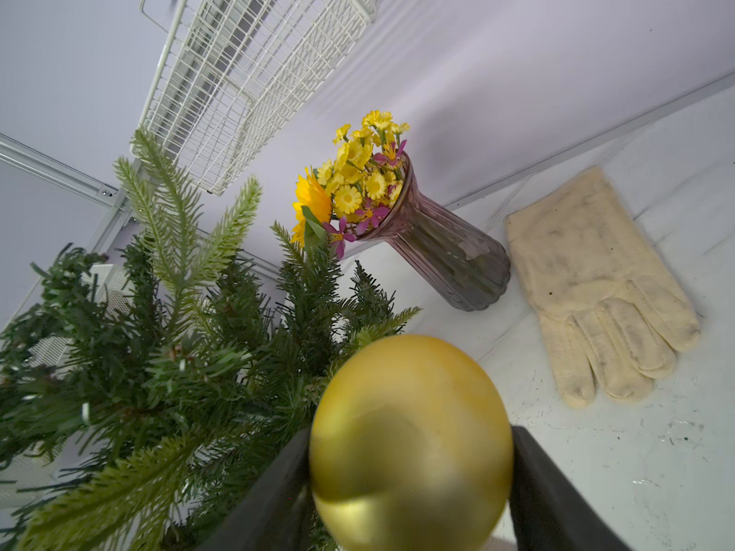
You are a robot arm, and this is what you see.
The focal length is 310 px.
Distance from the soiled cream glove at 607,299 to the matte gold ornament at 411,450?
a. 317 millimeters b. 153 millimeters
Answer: a
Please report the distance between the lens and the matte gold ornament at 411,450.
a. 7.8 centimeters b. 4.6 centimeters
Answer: a
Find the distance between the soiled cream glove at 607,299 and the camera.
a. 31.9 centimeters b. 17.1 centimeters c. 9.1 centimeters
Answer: a
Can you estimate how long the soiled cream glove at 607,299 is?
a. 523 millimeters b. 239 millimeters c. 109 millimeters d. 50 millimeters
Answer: b
